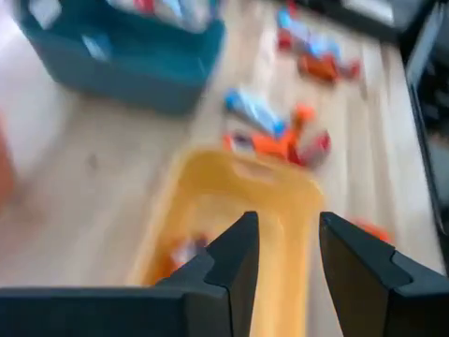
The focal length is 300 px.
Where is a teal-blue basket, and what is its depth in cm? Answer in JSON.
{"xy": [152, 75], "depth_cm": 31.3}
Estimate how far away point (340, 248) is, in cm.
8.4
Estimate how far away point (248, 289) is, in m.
0.078
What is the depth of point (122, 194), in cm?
31.4
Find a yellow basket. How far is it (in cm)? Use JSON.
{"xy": [224, 183], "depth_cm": 32.2}
